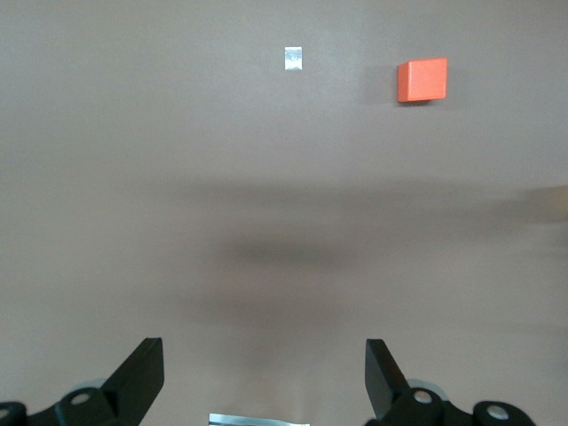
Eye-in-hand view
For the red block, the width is 6 centimetres.
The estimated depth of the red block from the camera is 44 centimetres.
